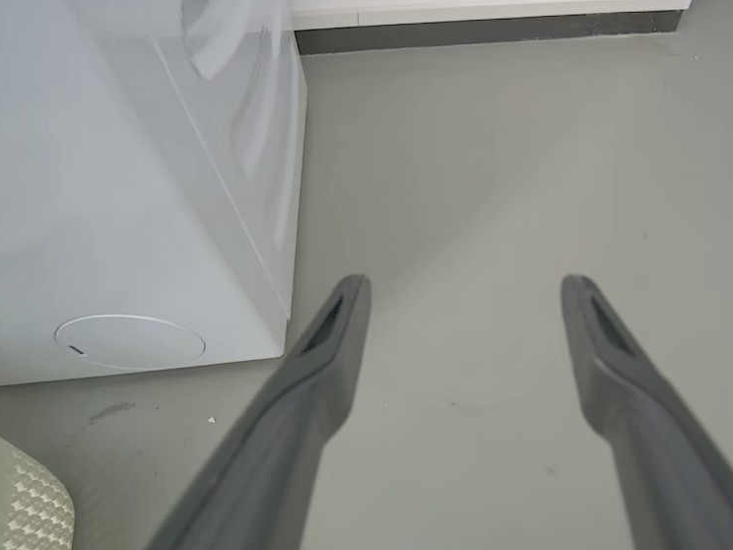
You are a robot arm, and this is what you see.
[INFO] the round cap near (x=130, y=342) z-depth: 46.8 cm.
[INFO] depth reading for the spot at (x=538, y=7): 78.2 cm.
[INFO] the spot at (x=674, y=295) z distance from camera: 51.5 cm.
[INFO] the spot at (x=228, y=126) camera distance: 41.3 cm.
